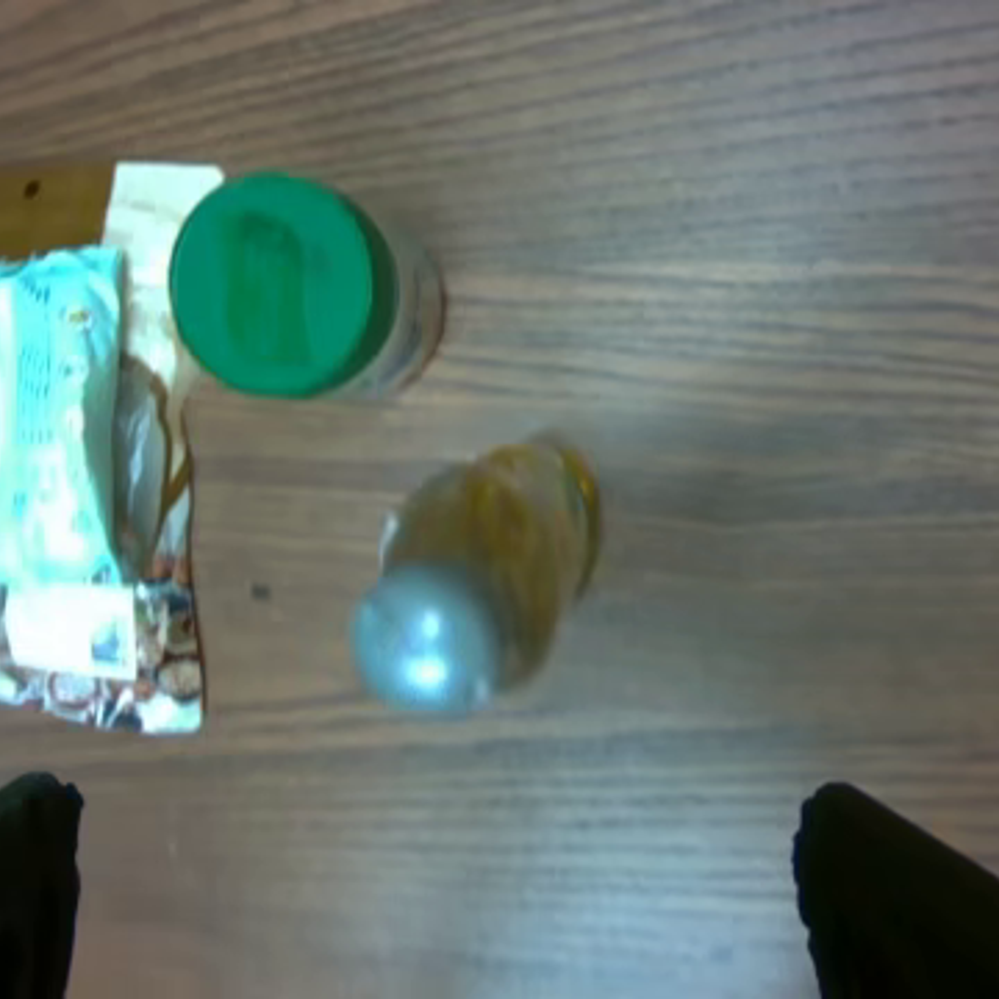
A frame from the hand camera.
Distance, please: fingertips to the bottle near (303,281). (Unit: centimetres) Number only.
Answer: 20
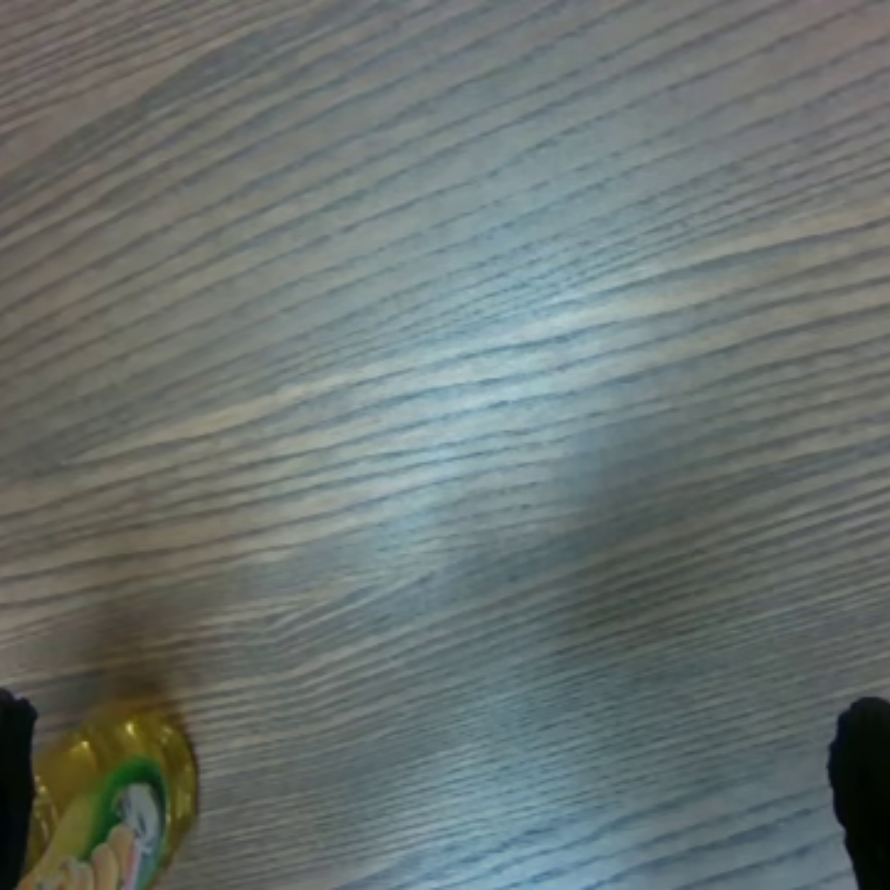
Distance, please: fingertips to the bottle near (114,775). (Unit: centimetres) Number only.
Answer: 19
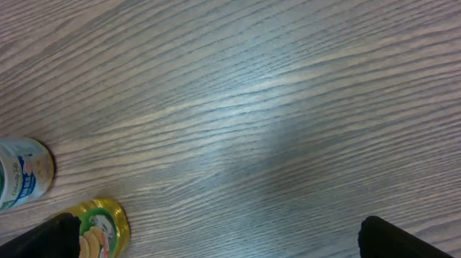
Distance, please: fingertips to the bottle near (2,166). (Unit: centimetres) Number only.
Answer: 23
